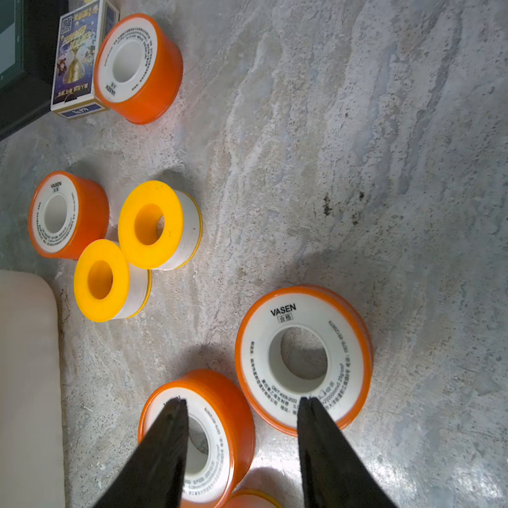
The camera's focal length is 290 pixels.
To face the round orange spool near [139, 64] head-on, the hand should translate 0.078 meters left and 0.110 meters up.
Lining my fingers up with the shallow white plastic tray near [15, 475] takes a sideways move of 0.158 meters left.
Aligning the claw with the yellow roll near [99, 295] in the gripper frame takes 0.104 meters left and 0.036 meters down.
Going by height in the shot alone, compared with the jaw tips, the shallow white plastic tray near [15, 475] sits lower.
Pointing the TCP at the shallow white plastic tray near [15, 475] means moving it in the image down.
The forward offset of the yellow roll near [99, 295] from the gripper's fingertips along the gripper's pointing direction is 0.115 meters.
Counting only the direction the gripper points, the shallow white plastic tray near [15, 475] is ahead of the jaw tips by 0.051 meters.
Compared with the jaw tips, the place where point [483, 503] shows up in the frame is lower.
